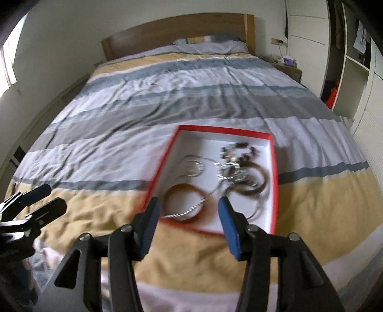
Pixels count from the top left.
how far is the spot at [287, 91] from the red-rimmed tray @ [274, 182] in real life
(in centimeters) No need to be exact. ~48 centimeters
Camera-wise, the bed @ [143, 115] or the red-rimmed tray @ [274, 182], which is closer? The red-rimmed tray
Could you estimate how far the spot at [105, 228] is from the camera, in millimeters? ~220 millimeters
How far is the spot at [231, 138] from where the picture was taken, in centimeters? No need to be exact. ~31 centimeters
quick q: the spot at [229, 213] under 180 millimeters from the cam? Yes
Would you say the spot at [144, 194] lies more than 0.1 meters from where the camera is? Yes
